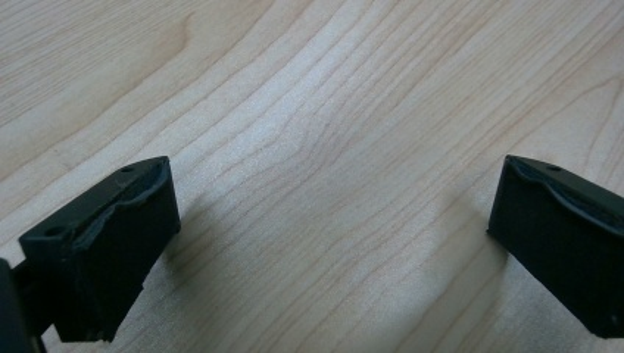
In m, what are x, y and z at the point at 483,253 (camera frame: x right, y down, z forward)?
(0.050, 0.022, 0.093)

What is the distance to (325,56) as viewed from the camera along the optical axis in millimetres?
119

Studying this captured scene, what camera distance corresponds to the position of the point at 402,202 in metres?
0.099

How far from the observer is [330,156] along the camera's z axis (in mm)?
105

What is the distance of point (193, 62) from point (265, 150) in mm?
47

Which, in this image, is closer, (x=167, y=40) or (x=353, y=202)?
(x=353, y=202)

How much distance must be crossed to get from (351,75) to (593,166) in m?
0.085

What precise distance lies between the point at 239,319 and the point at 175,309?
18 millimetres

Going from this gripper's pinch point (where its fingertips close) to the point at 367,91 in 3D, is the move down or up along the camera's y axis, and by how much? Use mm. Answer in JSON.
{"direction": "up", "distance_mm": 32}

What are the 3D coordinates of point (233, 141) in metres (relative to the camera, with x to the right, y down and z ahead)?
(-0.026, -0.012, 0.107)

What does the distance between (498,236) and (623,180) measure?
48mm

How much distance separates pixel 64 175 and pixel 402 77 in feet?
0.392

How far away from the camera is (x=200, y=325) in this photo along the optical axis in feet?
0.283

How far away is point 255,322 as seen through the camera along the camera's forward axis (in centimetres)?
8.6

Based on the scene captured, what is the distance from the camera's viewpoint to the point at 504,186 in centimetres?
8.0

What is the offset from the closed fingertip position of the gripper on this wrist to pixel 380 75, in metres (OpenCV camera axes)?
(0.015, -0.039, 0.005)

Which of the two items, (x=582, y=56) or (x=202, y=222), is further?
(x=582, y=56)

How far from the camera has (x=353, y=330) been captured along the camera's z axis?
0.086 meters

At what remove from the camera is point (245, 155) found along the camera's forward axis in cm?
10.5

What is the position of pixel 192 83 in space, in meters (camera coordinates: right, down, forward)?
(-0.044, -0.034, 0.116)

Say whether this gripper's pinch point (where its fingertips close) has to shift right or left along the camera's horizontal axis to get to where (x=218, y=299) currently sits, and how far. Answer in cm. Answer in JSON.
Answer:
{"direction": "left", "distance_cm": 3.6}

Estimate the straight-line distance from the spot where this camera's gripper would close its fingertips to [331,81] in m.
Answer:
0.037

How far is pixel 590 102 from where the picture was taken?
113 mm

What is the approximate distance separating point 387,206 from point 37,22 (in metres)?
0.150
